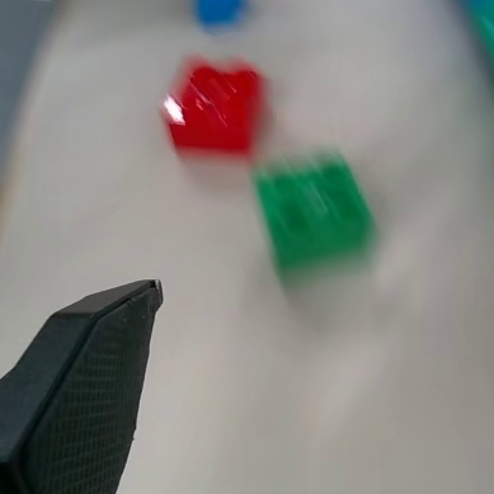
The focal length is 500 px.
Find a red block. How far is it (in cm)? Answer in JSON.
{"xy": [211, 109], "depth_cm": 19.0}
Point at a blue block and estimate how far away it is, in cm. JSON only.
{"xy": [220, 1], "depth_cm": 24.0}
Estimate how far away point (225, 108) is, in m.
0.191
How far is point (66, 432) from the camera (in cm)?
6.2
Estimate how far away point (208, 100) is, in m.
0.192
